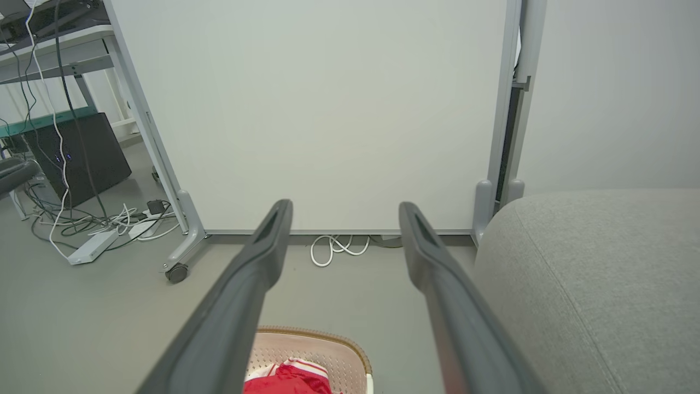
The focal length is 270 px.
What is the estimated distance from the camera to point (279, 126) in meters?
0.739

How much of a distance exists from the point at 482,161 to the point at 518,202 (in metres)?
0.278

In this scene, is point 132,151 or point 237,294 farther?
point 132,151

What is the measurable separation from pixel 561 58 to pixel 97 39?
1.271m

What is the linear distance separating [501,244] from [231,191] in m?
0.776

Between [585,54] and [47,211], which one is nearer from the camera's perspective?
[585,54]

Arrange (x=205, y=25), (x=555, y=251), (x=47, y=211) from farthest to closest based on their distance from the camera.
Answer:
1. (x=47, y=211)
2. (x=205, y=25)
3. (x=555, y=251)

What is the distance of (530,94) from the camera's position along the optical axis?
604 mm

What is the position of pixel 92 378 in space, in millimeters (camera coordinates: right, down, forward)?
(-599, 427, 590)

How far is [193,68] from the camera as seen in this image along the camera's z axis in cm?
70.1

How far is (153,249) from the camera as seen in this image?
3.403 ft

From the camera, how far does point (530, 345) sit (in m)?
0.284

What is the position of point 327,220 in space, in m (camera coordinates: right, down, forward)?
(-0.064, 0.077, 0.863)

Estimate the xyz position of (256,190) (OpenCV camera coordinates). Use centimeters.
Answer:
(-28.9, -1.8, 85.2)

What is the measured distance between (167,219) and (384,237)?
102.9 centimetres

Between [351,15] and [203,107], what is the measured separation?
0.472 metres

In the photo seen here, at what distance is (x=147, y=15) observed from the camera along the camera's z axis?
654mm

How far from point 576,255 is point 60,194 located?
215.6cm

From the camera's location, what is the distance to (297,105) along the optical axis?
704 millimetres

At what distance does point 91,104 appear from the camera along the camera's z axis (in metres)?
1.713

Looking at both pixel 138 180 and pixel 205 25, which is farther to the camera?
pixel 138 180

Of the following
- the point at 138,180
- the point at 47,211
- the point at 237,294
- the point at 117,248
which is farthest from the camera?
the point at 138,180

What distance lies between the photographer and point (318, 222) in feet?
2.872
